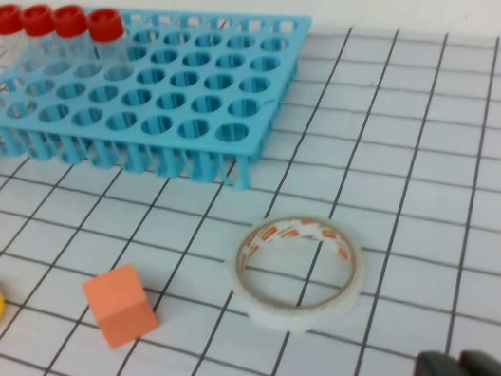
gripper aperture needed for the tape roll at (275, 314)?
A. 5.6cm
B. 9.0cm
Answer:
B
Of the test tube at (68, 18) and the tape roll at (275, 314), which has the smaller depth?
A. the test tube
B. the tape roll
Answer:
B
